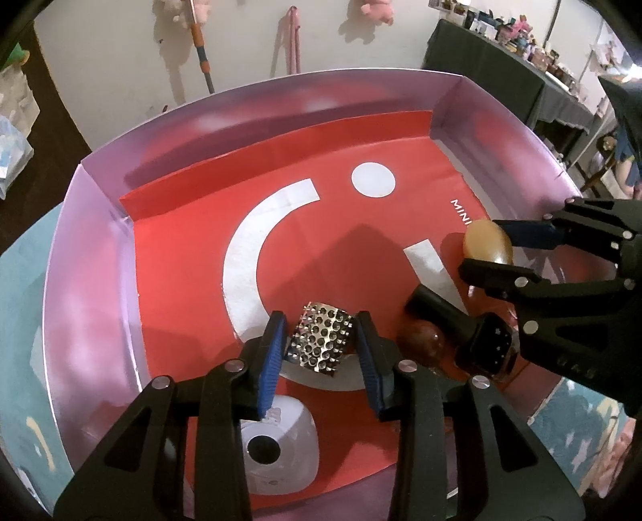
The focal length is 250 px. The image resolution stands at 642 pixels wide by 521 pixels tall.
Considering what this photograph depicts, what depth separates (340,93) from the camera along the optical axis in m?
0.143

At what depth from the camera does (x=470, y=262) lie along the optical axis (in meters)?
0.125

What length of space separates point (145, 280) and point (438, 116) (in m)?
0.277

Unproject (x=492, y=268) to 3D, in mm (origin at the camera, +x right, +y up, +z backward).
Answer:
(94, -7, -110)

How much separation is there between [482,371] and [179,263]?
18.6 cm

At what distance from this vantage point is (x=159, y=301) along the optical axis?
12.7cm

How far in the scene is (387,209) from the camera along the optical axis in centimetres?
16.0

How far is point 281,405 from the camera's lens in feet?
0.295

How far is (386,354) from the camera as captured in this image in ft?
0.272

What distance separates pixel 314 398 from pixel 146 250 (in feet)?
0.466

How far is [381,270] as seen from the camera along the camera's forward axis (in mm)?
142

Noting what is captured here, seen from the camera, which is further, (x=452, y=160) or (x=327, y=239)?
(x=452, y=160)

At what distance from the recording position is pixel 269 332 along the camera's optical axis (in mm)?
97

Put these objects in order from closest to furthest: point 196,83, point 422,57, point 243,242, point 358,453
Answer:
point 358,453 < point 243,242 < point 196,83 < point 422,57

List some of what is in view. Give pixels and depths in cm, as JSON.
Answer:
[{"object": "studded metal cylinder", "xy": [321, 345], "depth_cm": 10.2}, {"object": "red sheet", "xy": [321, 244], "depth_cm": 14.8}]

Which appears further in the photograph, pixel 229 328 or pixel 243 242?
pixel 243 242

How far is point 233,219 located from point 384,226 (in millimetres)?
97

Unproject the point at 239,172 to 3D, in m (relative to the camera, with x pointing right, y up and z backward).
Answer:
(-0.054, 0.057, -0.157)
